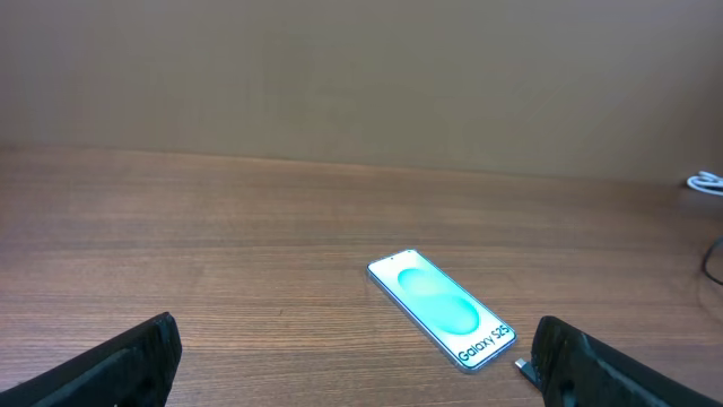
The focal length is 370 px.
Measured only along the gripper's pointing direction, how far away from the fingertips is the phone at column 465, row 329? roughly 174 mm
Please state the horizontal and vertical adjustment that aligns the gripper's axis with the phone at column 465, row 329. 93 mm right, 172 mm down
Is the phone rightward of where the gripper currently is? yes
